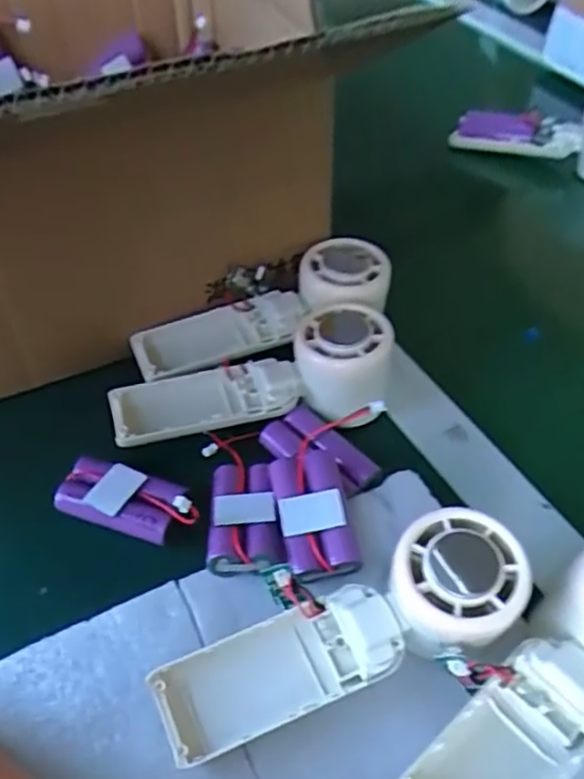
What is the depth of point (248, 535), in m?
0.350
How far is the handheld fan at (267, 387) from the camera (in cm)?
39.8
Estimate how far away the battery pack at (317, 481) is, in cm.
35.0
